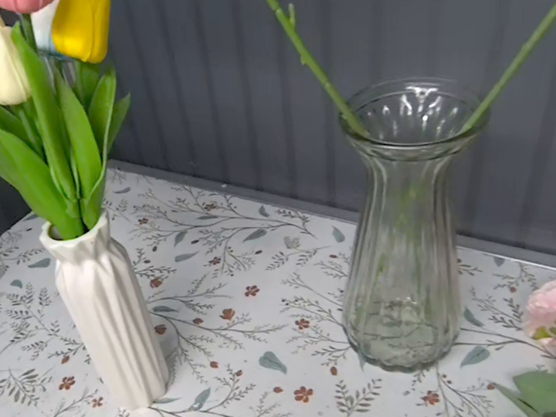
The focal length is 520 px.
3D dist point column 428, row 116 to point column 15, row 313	49 centimeters
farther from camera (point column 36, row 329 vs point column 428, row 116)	Point column 36, row 329
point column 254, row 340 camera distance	52 centimeters
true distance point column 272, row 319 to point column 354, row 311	11 centimeters
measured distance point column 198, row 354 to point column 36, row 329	20 centimeters
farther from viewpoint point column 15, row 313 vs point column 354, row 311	Point column 15, row 313
